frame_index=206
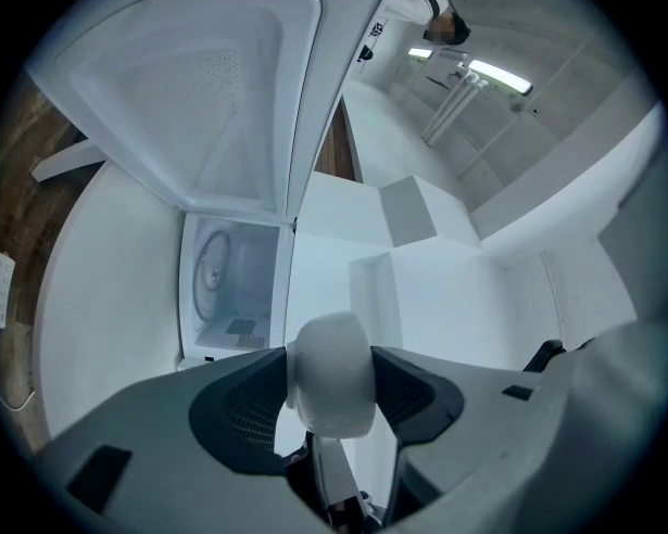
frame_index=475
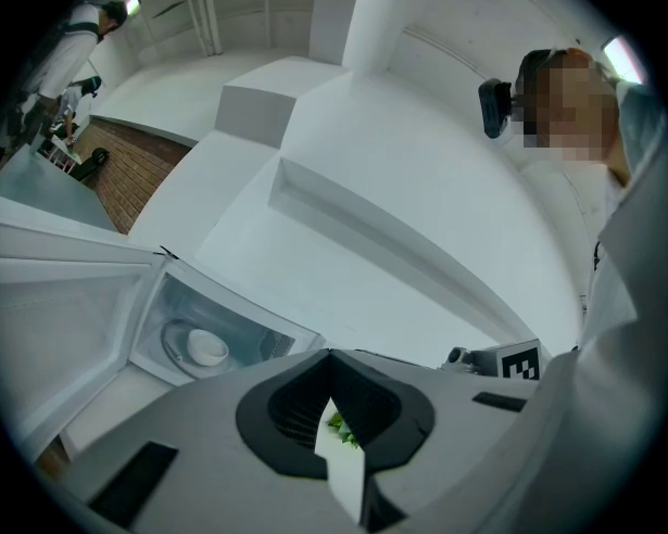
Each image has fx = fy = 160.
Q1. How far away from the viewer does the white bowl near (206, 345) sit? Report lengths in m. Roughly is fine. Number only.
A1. 0.29

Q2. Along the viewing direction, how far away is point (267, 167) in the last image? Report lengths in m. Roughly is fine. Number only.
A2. 0.51

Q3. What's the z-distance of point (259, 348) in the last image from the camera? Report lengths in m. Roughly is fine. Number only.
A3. 0.43

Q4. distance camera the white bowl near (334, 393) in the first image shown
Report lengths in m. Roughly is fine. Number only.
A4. 0.09

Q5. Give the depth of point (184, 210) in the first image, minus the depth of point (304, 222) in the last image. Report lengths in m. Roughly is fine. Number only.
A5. -0.43

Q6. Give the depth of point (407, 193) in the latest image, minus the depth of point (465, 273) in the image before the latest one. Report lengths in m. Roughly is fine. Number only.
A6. -0.31

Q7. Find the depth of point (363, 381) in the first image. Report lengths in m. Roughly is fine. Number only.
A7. 0.09

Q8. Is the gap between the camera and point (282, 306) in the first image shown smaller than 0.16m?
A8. No

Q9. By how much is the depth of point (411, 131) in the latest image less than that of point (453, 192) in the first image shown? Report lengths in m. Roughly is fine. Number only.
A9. 0.76

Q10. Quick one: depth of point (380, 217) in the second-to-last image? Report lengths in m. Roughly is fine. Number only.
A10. 0.76

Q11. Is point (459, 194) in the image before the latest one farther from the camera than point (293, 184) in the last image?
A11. Yes

